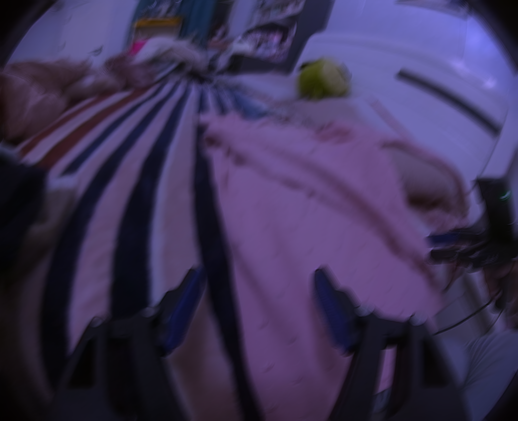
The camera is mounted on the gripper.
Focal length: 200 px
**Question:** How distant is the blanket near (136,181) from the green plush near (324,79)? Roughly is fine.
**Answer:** 79 cm

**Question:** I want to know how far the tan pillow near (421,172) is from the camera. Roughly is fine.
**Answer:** 31 cm

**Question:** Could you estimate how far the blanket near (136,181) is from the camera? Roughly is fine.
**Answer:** 20 cm

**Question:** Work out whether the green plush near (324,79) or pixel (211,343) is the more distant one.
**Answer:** the green plush near (324,79)

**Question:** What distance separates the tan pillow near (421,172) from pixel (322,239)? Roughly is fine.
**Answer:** 33 cm

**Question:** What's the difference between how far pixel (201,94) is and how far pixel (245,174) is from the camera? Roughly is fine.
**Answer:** 46 cm

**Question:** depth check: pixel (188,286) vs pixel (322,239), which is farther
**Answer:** pixel (322,239)

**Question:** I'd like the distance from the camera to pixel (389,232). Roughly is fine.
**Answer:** 22 cm

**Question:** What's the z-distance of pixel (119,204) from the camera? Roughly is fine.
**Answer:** 17 cm

